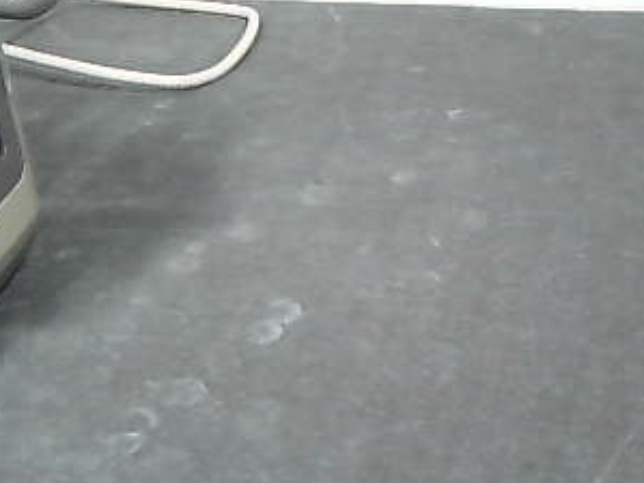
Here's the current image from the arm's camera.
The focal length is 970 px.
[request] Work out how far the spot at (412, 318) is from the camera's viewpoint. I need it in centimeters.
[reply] Depth: 37.2 cm.
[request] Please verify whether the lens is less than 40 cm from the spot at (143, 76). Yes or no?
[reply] no
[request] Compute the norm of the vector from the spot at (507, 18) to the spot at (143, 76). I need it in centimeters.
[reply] It's about 26.3 cm.
